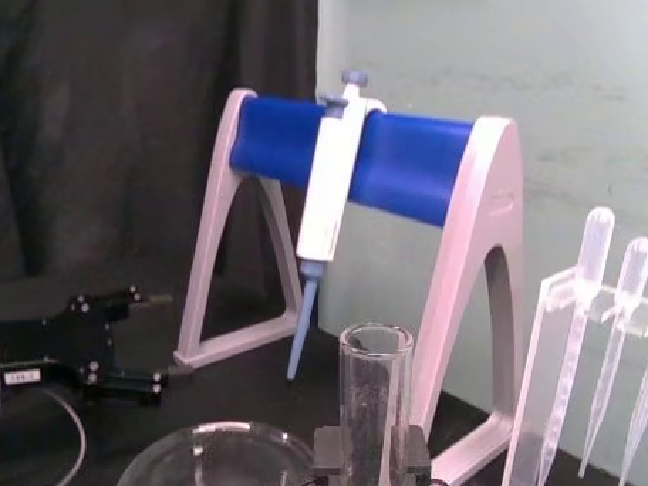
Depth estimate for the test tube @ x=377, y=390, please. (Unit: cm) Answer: Roughly 13.5 centimeters.
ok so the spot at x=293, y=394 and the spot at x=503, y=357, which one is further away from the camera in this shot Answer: The spot at x=293, y=394 is the farther one.
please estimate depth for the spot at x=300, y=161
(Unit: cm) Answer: About 47.4 centimeters from the camera.
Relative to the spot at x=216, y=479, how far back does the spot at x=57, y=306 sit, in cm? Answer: 40.3 centimeters, approximately.
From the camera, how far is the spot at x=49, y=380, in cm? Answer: Roughly 38.2 centimeters from the viewpoint.
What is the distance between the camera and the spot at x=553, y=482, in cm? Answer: Maybe 42.3 centimeters.
